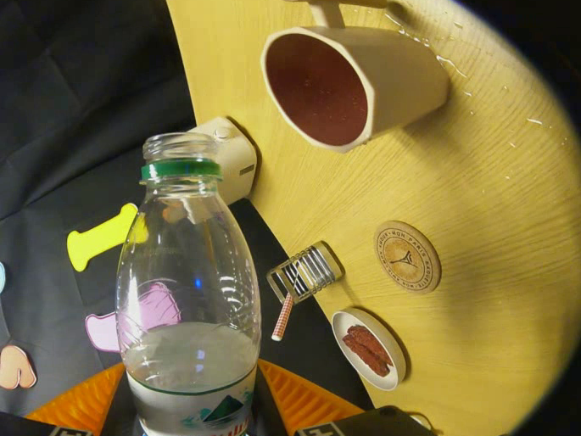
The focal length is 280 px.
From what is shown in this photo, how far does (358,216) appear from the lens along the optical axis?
0.373m

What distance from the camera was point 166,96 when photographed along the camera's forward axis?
32.81 inches

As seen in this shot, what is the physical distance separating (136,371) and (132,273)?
0.049 metres

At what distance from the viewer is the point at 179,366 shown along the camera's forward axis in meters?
0.083

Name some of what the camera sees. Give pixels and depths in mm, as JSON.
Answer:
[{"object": "small white dish", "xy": [369, 349], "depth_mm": 487}, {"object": "round coaster", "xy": [408, 256], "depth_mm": 306}, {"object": "bottle", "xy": [190, 306], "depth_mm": 88}, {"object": "cup", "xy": [351, 86], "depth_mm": 173}]

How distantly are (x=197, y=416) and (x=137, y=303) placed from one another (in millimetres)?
64

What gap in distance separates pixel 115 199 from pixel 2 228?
24.09 inches

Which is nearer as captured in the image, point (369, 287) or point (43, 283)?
point (369, 287)

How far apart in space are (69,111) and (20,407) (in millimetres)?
1228

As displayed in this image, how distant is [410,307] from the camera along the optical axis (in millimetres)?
350

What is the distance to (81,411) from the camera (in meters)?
0.055

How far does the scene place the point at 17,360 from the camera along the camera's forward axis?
455mm

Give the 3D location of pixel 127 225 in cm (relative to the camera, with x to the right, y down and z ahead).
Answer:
(-49.2, 1.7, 74.4)

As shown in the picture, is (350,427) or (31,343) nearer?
(350,427)

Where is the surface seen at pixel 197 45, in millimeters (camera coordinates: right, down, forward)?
(-130, -371, 398)

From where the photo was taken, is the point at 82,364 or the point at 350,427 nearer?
the point at 350,427

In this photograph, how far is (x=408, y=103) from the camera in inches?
4.99

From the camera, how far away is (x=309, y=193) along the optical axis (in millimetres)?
459
